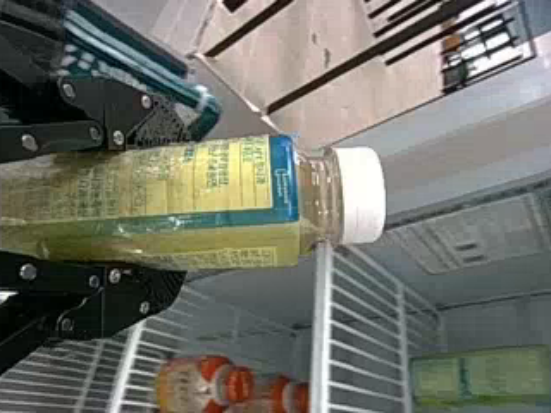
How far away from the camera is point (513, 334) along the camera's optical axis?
501 millimetres

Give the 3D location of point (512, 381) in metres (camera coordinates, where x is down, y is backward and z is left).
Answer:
(0.172, -0.344, -0.232)

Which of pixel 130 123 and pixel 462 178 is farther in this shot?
pixel 462 178

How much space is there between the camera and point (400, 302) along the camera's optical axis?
452mm

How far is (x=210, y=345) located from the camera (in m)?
0.724

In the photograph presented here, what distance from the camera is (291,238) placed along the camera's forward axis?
0.462 ft

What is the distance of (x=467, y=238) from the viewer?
37.7cm

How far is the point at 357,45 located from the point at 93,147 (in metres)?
2.450

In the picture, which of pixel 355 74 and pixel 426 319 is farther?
pixel 355 74

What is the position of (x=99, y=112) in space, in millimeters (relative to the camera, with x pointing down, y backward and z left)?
(-33, -139, 62)

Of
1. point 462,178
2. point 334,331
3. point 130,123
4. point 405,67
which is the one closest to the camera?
point 130,123

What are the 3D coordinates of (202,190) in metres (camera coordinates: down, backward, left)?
(-0.006, -0.139, 0.026)

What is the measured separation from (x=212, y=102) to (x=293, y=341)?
1.859ft

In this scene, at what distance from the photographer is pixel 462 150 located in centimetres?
26.9

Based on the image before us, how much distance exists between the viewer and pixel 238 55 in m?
1.281

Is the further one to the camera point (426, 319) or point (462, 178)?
point (426, 319)

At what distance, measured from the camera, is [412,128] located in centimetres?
27.7

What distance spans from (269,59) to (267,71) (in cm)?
6.6

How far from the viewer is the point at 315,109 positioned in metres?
1.615

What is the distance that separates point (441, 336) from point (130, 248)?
55.4 centimetres

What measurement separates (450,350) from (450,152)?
401 millimetres

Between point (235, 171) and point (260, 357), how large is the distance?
0.658m

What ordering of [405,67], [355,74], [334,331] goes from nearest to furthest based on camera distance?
[334,331], [355,74], [405,67]
